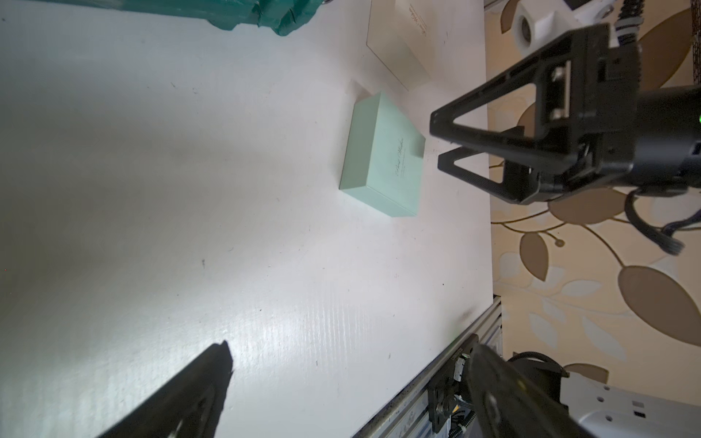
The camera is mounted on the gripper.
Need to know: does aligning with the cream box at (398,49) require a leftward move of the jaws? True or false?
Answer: false
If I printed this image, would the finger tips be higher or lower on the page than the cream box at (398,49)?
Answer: lower
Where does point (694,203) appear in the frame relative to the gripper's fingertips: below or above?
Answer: above
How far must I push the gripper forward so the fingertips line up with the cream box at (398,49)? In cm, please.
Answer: about 26.3 centimetres
